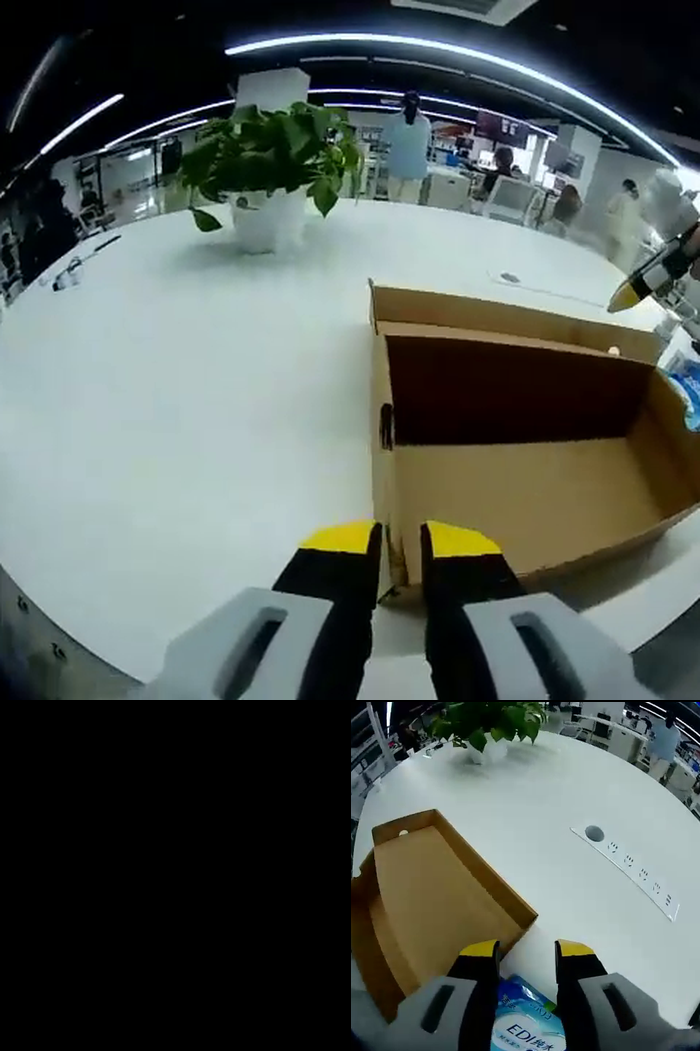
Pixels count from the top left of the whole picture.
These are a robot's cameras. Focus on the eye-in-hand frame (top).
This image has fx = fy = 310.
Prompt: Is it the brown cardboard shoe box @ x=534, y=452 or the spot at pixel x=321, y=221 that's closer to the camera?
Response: The brown cardboard shoe box @ x=534, y=452

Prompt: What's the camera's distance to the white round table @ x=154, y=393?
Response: About 10.8 inches

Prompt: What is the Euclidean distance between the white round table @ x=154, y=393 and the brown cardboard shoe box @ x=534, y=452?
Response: About 14.7 inches

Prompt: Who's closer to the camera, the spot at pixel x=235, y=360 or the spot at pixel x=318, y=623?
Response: The spot at pixel x=318, y=623

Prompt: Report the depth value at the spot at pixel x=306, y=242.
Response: About 23.6 inches

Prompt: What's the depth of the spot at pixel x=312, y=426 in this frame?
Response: About 9.9 inches

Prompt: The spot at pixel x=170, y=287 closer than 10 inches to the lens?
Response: No

